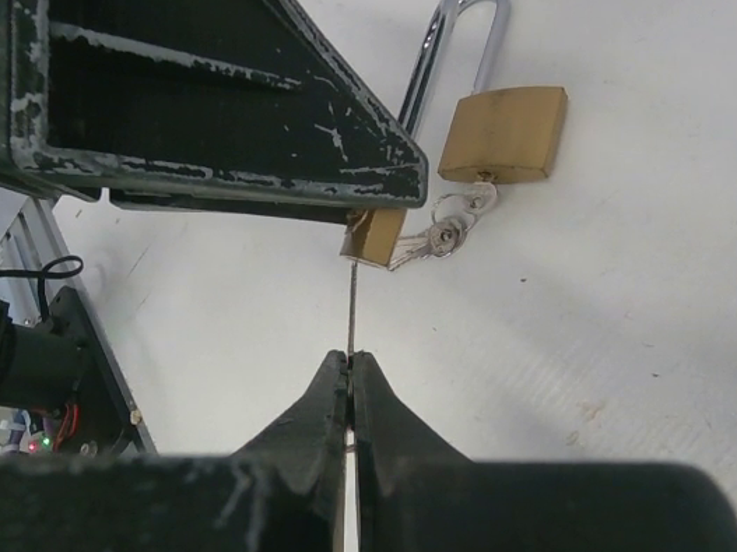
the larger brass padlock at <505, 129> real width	55 millimetres
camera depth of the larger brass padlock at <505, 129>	263 millimetres
